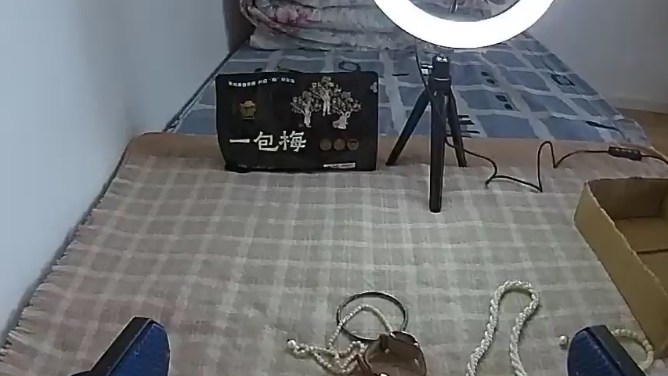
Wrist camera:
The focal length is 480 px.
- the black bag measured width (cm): 14.5
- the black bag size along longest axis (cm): 23.7
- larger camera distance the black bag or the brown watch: black bag
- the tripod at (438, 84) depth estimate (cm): 63.9
